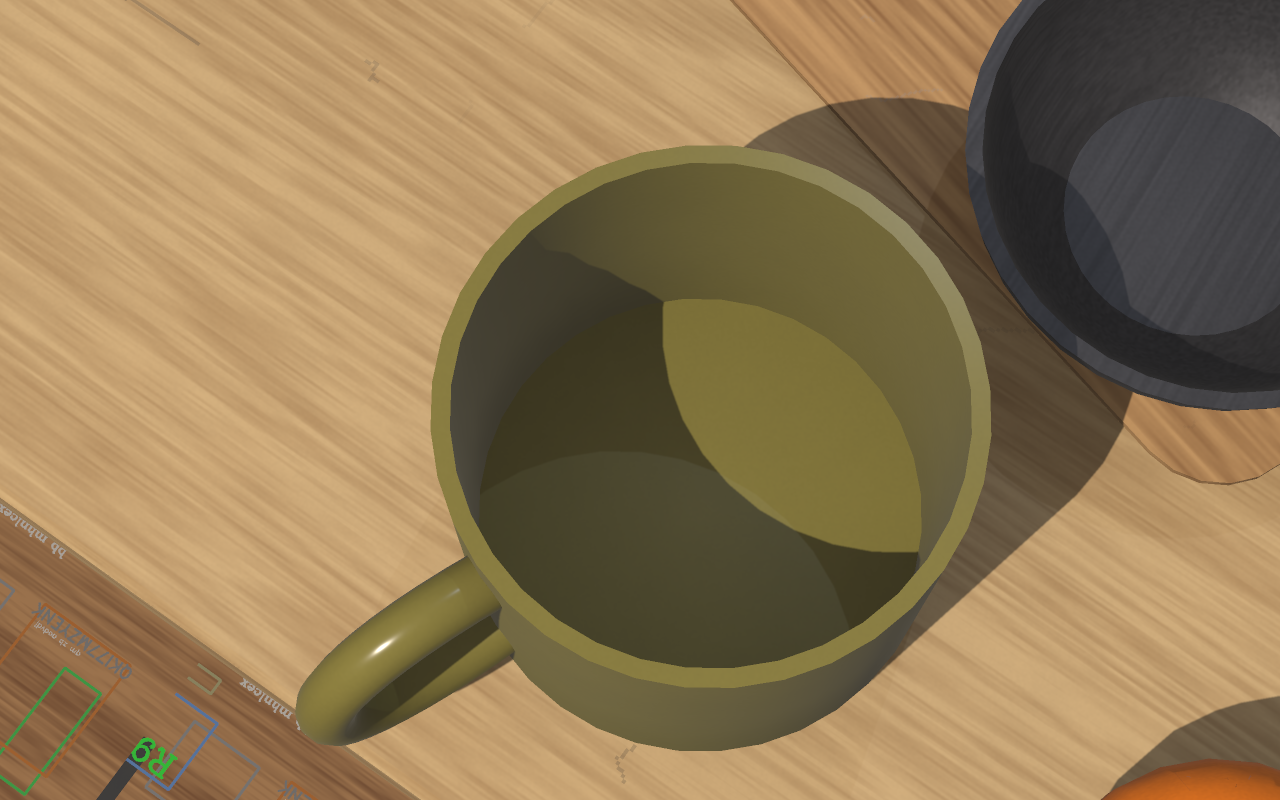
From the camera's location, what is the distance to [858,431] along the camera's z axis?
18.63 inches

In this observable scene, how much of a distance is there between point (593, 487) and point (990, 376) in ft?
0.253

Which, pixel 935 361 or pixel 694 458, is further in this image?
pixel 694 458

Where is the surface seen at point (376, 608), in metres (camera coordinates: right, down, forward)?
(-0.048, 0.038, 0.469)

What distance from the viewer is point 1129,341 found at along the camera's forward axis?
18.54 inches

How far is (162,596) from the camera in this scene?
47.0cm

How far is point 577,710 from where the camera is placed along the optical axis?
455 millimetres

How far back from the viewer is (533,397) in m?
0.475

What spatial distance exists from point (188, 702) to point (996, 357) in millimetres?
964

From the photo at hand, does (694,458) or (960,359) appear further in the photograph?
(694,458)

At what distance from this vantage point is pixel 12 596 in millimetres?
1393

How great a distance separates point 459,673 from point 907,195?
0.127m

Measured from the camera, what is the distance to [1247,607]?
46.9 cm

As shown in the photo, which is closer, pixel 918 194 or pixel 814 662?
pixel 814 662

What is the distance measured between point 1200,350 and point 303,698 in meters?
0.178

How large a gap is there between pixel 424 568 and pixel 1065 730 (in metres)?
0.120

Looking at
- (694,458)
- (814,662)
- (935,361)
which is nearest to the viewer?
(814,662)

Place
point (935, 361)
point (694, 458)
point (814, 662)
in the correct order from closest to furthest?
point (814, 662) → point (935, 361) → point (694, 458)

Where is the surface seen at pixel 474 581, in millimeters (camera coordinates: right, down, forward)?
(-26, 28, 401)

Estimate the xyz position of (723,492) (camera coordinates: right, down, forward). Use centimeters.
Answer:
(1.5, 1.7, 47.0)

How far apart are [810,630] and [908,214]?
0.272 feet

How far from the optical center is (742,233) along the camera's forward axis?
17.35 inches

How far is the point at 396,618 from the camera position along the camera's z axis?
399 millimetres
